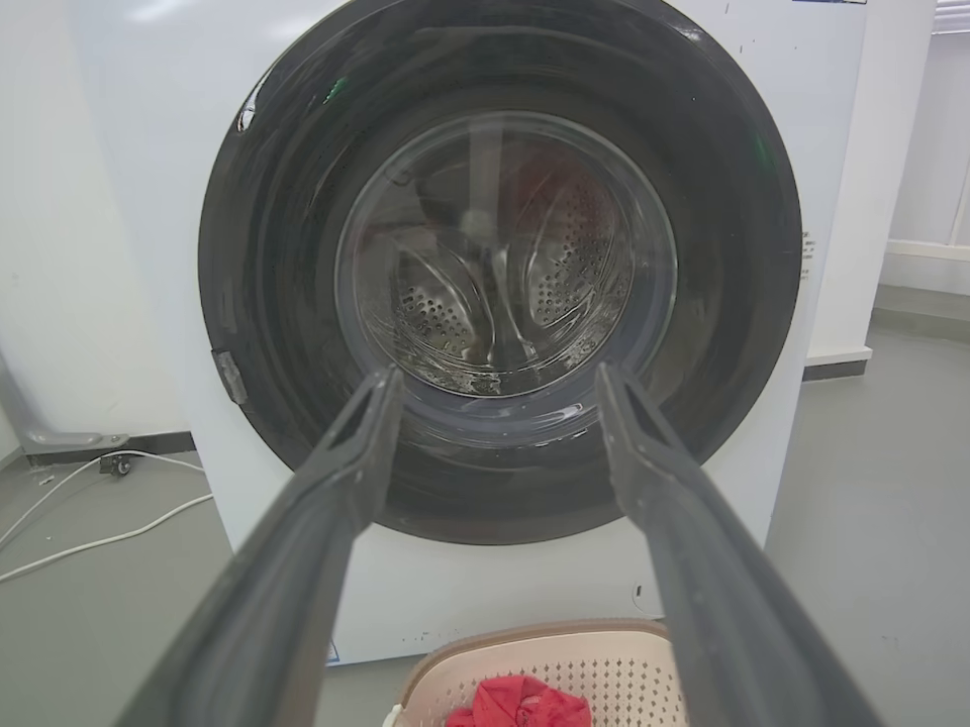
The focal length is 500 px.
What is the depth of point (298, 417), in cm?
43.2
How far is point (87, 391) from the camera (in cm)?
102.6
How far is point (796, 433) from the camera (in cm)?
103.9
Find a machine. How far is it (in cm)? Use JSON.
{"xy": [488, 195], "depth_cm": 43.9}
